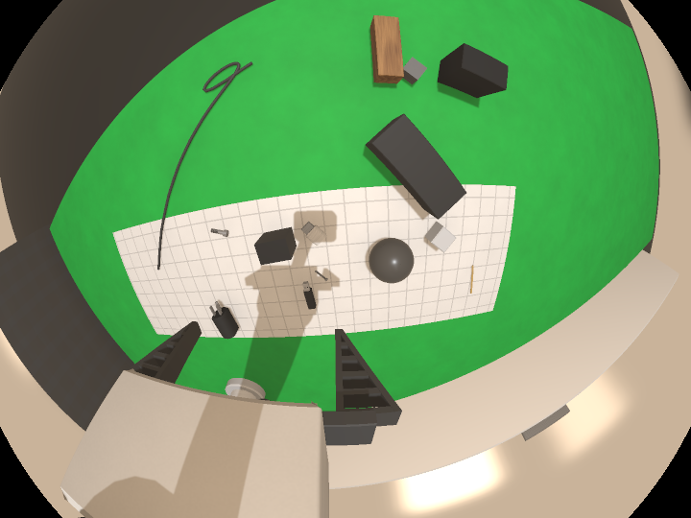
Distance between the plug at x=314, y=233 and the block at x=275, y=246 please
The plug at x=314, y=233 and the block at x=275, y=246 are 2.1 in apart.
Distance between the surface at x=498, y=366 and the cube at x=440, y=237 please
The surface at x=498, y=366 and the cube at x=440, y=237 are 18.5 in apart.
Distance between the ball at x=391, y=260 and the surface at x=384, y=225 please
The ball at x=391, y=260 and the surface at x=384, y=225 are 2.3 in apart.
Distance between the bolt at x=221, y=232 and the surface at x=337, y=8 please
The bolt at x=221, y=232 and the surface at x=337, y=8 are 13.2 in apart.
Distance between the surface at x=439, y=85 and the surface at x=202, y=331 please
The surface at x=439, y=85 and the surface at x=202, y=331 are 21.1 in apart.
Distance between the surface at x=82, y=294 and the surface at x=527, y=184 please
The surface at x=82, y=294 and the surface at x=527, y=184 are 38.2 in apart.
